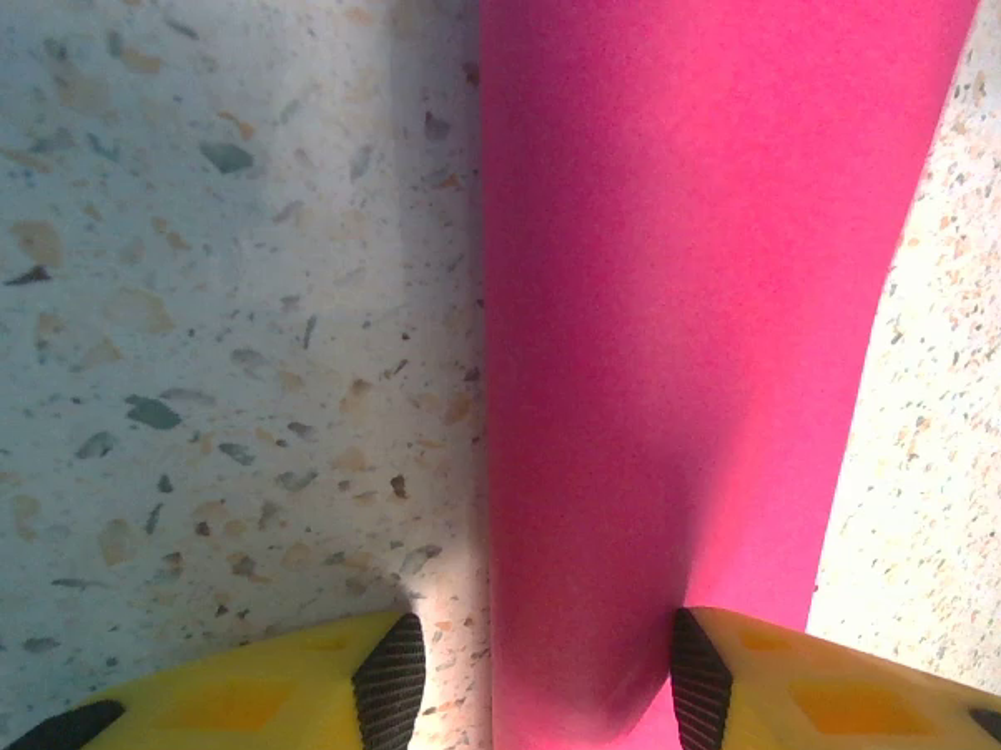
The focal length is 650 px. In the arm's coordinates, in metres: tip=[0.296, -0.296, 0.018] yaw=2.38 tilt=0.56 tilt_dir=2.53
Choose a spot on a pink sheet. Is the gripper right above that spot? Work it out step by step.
Pink sheet: at (704, 165)
Where the gripper would land: (540, 636)
Gap right in the image ≈ 0.024 m
Gap up in the image ≈ 0.063 m
Image right, in the arm's axes = (cos(yaw), sin(yaw)) = (cos(2.38), sin(2.38)) = (-0.724, 0.690)
Image up, in the arm's axes = (-sin(yaw), cos(yaw)) = (-0.690, -0.724)
Move = gap right × image right + gap up × image up = 0.024 × (-0.724, 0.690) + 0.063 × (-0.690, -0.724) = (-0.061, -0.029) m
Target = tip + move = (0.296, -0.296) + (-0.061, -0.029) = (0.235, -0.325) m
Distance to move = √((-0.061)² + (-0.029)²) = 0.068 m
Lined up (within 0.02 m)? 0.068 ≥ 0.02, so no
